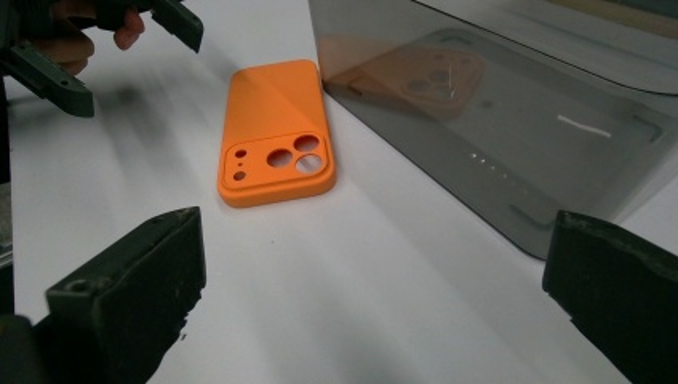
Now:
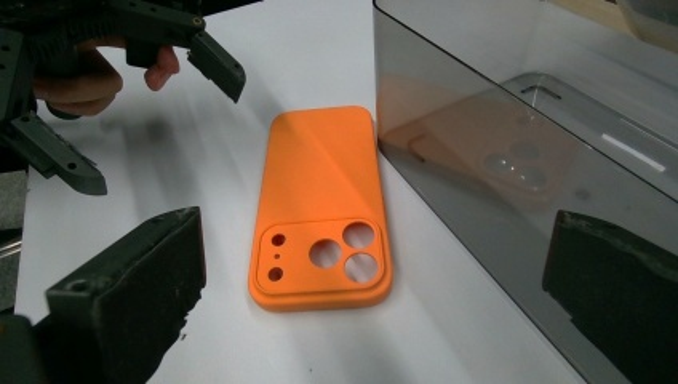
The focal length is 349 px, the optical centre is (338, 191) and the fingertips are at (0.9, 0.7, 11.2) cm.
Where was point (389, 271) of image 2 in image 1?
[332, 164]
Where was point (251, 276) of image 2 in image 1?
[220, 179]
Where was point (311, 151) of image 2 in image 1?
[264, 91]
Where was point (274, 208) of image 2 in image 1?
[236, 133]
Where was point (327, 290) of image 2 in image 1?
[281, 180]
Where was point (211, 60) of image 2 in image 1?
[172, 13]
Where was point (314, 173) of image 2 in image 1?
[268, 107]
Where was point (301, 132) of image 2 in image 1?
[255, 80]
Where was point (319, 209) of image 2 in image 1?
[273, 129]
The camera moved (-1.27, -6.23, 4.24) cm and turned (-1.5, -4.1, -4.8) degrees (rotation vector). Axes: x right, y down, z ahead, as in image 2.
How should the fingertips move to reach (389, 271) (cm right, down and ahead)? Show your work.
Match in image 1: (332, 164)
Lens distortion: small
Without the rotation = (332, 164) rotated by (1.5, 4.1, 4.8) degrees = (360, 155)
Disparity in y = 155 − 271 = -116 px
Pixels from centre = 155 − 191 = -36 px
Depth = (focal length × move down − pixels from centre × move ahead) / disparity = (349 × (-6.23) − (-36) × 4.24) / (-116) = (-2174.27 − (-152.64)) / (-116) = -2021.63 / (-116) = 17.4 cm
Right of the camera = (x − centre x) × depth / focal length = (389 − 338) × 17.4 / 349 = 2.5 cm
Down from the camera = (y − centre y) × depth / focal length = (271 − 191) × 17.4 / 349 = 4.0 cm
From the fingertips = (right, down, depth) − fingertips = (2.5, 4.0, 17.4) − (0.9, 0.7, 11.2) = (1.6, 3.3, 6.2) cm
If I closed now, would that point be between the fingertips? no
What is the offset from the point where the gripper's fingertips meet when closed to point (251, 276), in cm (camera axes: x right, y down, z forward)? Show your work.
Match in image 1: (220, 179)
Lens distortion: small
Without the rotation = (220, 179) rotated by (1.5, 4.1, 4.8) degrees = (249, 162)
Disparity in y = 162 − 276 = -114 px
Pixels from centre = 162 − 191 = -29 px
Depth = (focal length × move down − pixels from centre × move ahead) / disparity = (349 × (-6.23) − (-29) × 4.24) / (-114) = (-2174.27 − (-122.96)) / (-114) = -2051.31 / (-114) = 18.0 cm
Right of the camera = (x − centre x) × depth / focal length = (251 − 338) × 18.0 / 349 = -4.5 cm
Down from the camera = (y − centre y) × depth / focal length = (276 − 191) × 18.0 / 349 = 4.4 cm
From the fingertips = (right, down, depth) − fingertips = (-4.5, 4.4, 18.0) − (0.9, 0.7, 11.2) = (-5.4, 3.7, 6.8) cm
If I closed now, would that point be between the fingertips? no
